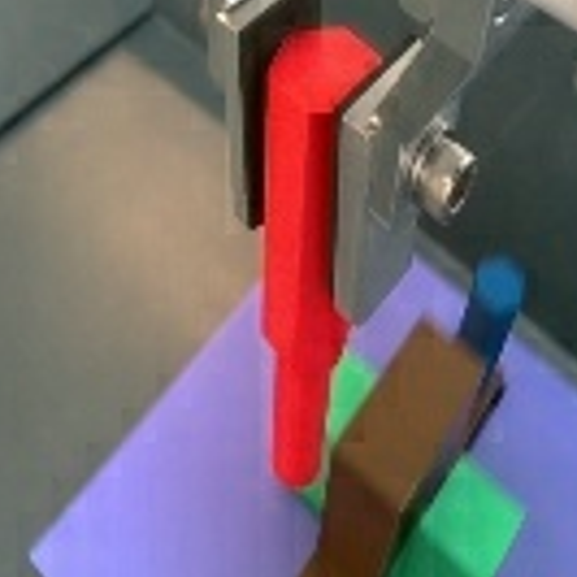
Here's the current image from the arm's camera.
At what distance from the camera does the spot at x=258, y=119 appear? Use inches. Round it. 6 in
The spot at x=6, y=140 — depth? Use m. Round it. 0.49 m
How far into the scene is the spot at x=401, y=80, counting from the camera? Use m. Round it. 0.12 m
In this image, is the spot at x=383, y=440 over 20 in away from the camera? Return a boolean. false
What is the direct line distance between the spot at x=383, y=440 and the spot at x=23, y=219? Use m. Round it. 0.31 m
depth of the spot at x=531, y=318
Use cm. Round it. 44 cm
